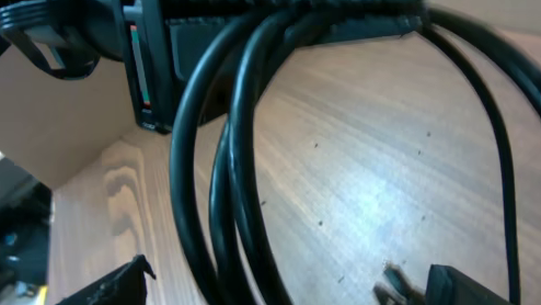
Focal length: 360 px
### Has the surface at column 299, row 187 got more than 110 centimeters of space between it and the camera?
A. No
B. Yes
A

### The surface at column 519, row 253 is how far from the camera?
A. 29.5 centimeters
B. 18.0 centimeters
A

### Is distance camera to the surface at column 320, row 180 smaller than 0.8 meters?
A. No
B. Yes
B

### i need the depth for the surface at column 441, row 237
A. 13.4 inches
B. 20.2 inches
A

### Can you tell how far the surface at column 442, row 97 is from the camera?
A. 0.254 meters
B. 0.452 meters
B

